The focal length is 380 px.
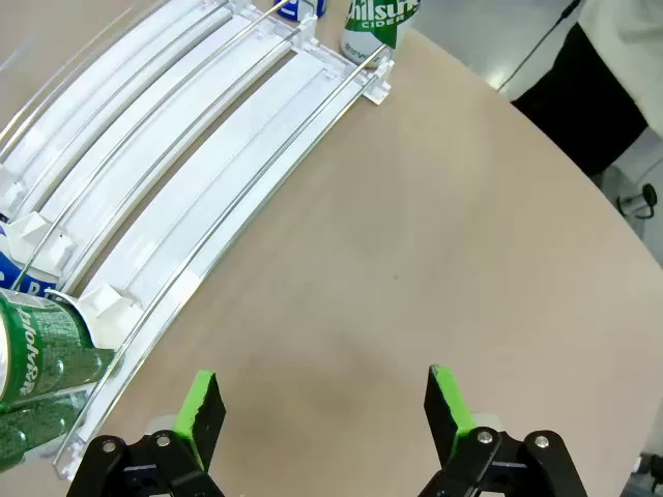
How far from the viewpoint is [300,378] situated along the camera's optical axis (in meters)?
0.24

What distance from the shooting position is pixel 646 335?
0.31 m

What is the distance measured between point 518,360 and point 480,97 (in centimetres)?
23.8

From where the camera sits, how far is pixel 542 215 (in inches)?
11.87

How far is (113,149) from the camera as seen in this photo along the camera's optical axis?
9.45 inches

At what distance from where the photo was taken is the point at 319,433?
0.24 metres

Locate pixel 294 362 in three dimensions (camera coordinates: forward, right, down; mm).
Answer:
(244, -25, 70)

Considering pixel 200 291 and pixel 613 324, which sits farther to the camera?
pixel 613 324

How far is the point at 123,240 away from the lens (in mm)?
233

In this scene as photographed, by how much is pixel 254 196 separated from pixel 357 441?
0.18 metres

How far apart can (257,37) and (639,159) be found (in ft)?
4.92

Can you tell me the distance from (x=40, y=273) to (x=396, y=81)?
1.034 ft

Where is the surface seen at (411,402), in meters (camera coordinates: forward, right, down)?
(0.251, 0.056, 0.103)

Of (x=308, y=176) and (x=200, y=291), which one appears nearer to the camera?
(x=200, y=291)

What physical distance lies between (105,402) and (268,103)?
0.814ft

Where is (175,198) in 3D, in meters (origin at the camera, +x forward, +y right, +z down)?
(0.245, -0.109, -0.042)

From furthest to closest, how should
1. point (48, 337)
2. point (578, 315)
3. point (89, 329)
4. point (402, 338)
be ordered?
point (578, 315)
point (402, 338)
point (89, 329)
point (48, 337)

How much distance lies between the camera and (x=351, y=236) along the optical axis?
26.7 centimetres

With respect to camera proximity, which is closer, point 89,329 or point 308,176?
point 89,329

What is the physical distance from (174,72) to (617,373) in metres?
0.50

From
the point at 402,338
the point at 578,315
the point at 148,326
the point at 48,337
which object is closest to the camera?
the point at 48,337

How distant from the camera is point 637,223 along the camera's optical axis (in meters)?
0.95

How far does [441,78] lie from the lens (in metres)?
0.31
